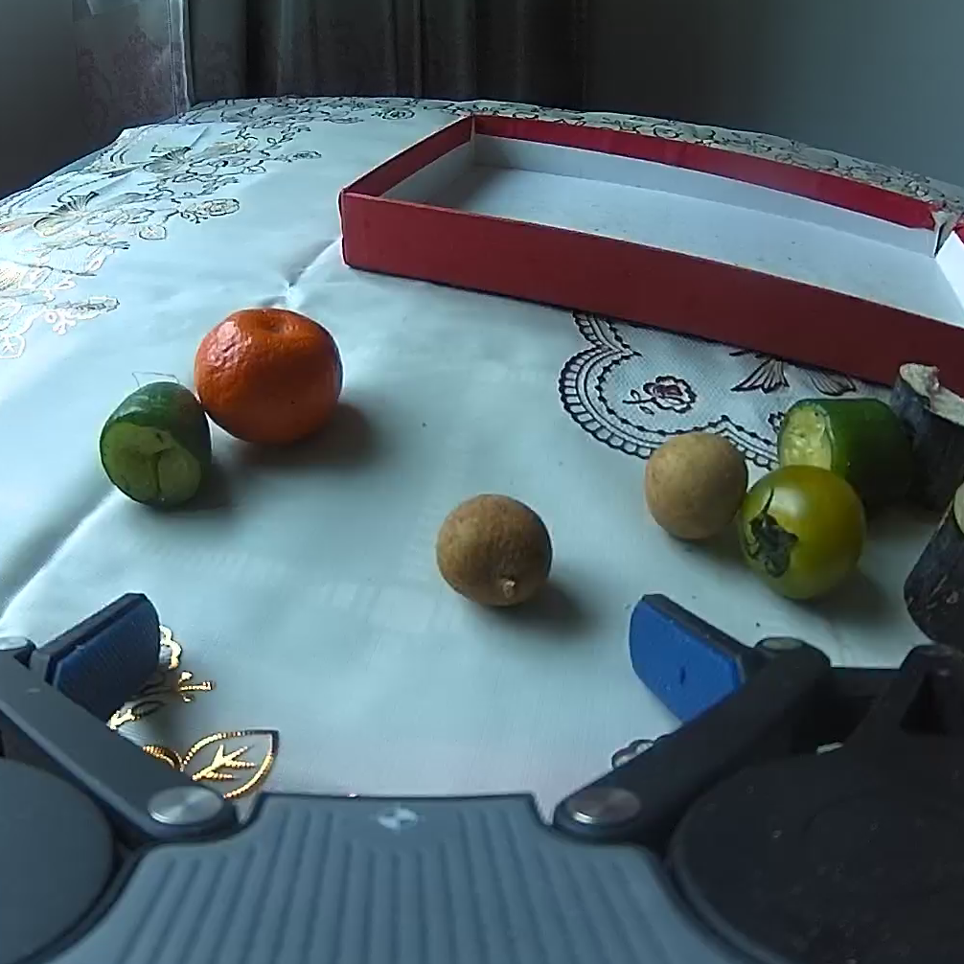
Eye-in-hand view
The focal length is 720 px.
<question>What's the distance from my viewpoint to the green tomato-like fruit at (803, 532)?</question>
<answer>14.8 centimeters</answer>
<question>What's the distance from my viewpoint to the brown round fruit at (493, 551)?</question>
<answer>15.5 centimeters</answer>
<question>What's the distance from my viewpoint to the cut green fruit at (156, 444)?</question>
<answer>18.7 centimeters</answer>
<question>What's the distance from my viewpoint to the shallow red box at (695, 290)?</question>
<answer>24.8 centimeters</answer>
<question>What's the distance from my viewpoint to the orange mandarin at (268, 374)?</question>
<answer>20.2 centimeters</answer>
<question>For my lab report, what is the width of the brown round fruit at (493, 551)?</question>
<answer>2.7 centimeters</answer>
